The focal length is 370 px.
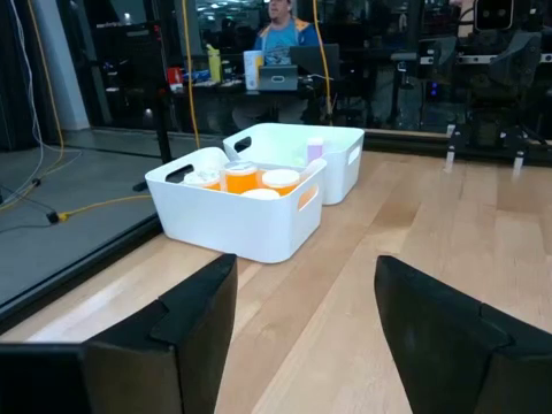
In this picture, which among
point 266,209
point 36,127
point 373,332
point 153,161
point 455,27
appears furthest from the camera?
point 36,127

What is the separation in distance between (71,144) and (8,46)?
1.124m

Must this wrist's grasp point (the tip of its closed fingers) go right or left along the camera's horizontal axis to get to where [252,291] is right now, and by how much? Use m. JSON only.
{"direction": "left", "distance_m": 0.033}

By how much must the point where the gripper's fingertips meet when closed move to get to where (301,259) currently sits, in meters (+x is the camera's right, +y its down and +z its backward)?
(0.019, 0.038, -0.306)

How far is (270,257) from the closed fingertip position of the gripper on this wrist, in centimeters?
29.7

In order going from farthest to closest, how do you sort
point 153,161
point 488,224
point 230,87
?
point 153,161, point 230,87, point 488,224

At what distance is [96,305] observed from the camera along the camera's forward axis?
1.182ft

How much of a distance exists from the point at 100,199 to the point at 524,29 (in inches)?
117.94

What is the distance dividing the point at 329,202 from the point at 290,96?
1.749 meters

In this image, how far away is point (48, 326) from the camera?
0.336m

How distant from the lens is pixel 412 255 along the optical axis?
409mm

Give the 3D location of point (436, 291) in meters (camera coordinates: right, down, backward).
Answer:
(0.034, 0.018, -0.078)

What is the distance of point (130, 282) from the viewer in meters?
0.392

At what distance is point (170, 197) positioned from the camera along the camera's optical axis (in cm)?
43.3

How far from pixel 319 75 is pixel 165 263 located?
2.078 m

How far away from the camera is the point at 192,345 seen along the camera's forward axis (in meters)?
0.066

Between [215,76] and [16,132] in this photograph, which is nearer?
[215,76]

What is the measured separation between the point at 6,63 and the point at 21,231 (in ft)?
7.569

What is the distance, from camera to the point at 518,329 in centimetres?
6.2

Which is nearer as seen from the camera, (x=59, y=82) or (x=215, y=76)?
(x=215, y=76)

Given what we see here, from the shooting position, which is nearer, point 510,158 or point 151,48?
point 510,158

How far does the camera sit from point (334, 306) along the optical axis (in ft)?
1.121

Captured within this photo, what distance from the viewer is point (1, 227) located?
2.610m

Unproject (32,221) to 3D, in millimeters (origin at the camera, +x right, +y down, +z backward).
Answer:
(-1748, 103, -2650)

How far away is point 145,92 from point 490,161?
2.396 metres

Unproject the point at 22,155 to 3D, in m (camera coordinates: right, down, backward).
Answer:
(-2.786, -0.562, -4.053)

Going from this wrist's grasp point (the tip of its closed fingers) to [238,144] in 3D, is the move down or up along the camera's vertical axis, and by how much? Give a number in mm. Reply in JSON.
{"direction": "up", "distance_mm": 124}
